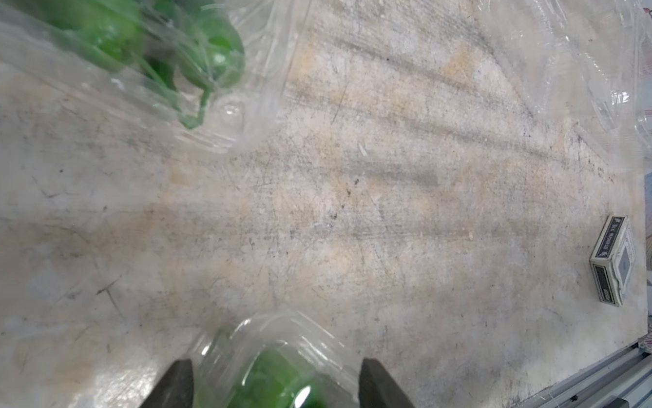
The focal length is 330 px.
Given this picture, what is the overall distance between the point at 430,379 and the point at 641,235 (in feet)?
1.769

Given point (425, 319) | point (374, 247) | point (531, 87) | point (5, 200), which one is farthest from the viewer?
point (531, 87)

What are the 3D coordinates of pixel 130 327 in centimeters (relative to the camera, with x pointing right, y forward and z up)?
(-8.2, 12.8, -4.8)

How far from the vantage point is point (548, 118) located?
15.18 inches

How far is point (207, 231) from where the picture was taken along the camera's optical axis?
148mm

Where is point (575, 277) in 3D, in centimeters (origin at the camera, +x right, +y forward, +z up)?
(28.2, 42.6, -7.9)

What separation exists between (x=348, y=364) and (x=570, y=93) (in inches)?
16.04

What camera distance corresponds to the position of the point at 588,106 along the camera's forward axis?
0.460m

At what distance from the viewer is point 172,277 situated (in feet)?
0.452

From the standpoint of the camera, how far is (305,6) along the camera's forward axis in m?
0.183

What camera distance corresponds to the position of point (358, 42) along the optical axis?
209mm

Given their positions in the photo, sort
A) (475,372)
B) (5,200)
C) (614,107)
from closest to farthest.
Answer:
(5,200) → (475,372) → (614,107)

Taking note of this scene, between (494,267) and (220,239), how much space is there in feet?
0.837

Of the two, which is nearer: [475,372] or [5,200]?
[5,200]

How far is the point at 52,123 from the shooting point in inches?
4.31

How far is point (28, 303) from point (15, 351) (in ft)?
0.052

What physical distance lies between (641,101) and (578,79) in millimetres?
265

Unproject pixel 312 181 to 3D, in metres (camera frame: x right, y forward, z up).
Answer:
(-0.009, 0.186, 0.012)

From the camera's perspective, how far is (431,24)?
0.257m

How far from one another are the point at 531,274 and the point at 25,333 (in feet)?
1.300

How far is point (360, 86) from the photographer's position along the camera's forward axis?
0.211 metres

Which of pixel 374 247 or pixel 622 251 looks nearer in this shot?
pixel 374 247

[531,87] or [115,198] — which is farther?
[531,87]
